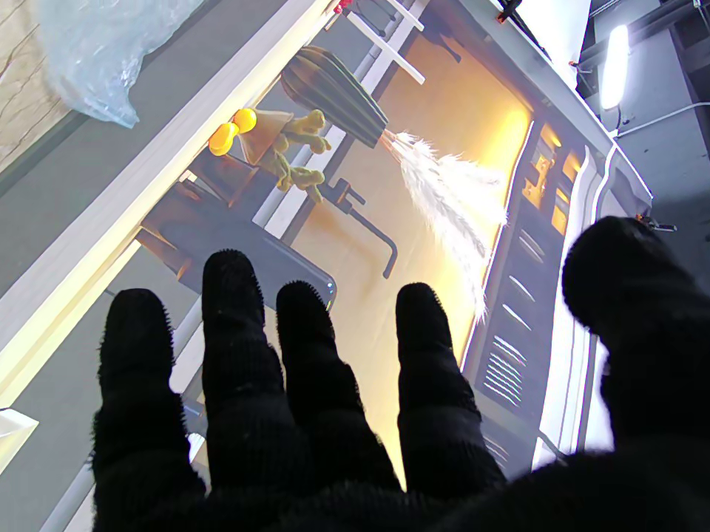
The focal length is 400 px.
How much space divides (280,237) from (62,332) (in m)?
0.269

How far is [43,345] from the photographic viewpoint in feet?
1.273

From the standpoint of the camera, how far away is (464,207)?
76.0 centimetres

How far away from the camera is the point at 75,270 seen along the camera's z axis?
41.7 cm

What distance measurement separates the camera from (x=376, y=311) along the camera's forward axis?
59.7 centimetres

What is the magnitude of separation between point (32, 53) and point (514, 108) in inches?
35.86

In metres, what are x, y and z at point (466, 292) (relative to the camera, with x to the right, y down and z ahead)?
(0.190, 0.046, 0.704)

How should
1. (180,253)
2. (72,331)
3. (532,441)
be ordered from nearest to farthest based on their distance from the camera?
(72,331) → (180,253) → (532,441)

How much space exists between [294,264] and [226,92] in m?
0.264

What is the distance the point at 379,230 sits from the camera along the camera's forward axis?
2.094 ft

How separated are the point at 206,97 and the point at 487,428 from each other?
652 millimetres

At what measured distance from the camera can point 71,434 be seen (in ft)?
1.254

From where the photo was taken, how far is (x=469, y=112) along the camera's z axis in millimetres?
846

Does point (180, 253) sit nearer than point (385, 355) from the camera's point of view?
Yes

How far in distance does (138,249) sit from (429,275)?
43.1cm

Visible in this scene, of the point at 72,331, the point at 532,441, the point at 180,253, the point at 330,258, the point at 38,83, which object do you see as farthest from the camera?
the point at 532,441

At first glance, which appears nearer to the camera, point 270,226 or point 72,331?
point 72,331

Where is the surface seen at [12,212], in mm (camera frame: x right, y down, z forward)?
(-358, -56, 403)

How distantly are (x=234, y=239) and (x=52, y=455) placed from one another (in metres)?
0.292

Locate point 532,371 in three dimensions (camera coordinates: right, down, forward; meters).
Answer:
(0.320, 0.191, 0.746)

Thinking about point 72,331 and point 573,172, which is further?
point 573,172

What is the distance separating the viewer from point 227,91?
22.21 inches

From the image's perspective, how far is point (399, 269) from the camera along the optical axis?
0.639m
